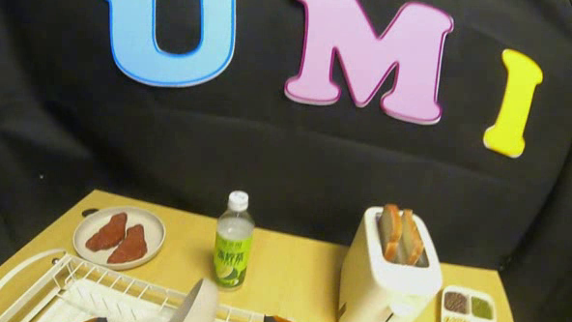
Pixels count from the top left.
Camera-wise, point <5, 43> or the green-label bottle at pixel <233, 241>, which is closer? -> green-label bottle at pixel <233, 241>
Camera-wise, point <126, 286> or point <280, 124>, which is closer? -> point <126, 286>
Camera-wise, point <283, 55> or point <201, 209>, which is closer? -> point <283, 55>
